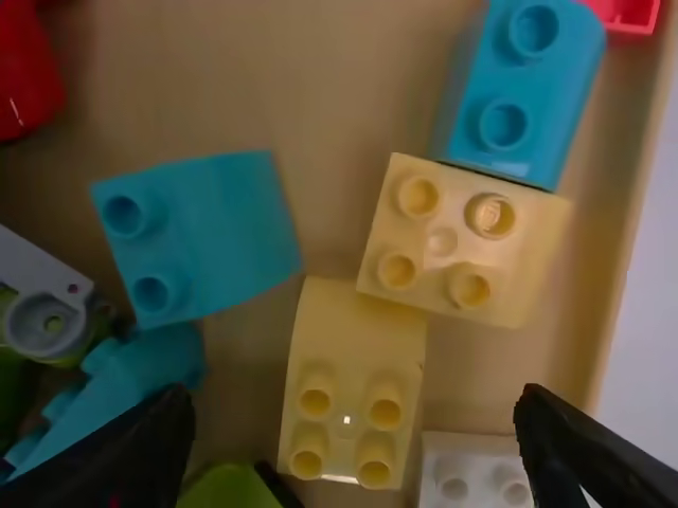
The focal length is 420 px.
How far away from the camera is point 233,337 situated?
11.9 cm

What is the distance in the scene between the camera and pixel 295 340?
10.1cm

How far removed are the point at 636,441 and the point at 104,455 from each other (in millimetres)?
136

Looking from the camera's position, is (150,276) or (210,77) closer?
(150,276)

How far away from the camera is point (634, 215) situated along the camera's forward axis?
4.14 inches

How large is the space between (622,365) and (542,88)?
84 mm

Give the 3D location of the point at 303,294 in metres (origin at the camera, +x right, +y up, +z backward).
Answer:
(-0.011, -0.009, -0.105)

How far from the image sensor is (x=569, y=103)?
77mm

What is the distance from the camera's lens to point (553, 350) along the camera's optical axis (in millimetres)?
115

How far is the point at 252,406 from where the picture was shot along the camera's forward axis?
123 millimetres

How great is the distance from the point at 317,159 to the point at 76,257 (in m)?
0.074

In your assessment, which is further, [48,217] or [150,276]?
[48,217]

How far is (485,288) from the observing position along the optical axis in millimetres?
92

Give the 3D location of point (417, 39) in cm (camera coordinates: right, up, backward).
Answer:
(1.7, 5.3, -10.0)

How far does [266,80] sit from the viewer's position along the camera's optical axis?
4.08 inches

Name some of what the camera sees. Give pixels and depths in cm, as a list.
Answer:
- curved pale yellow block [355, 382]: 10.0 cm
- square pale yellow block [450, 238]: 9.1 cm
- white block [471, 470]: 11.1 cm
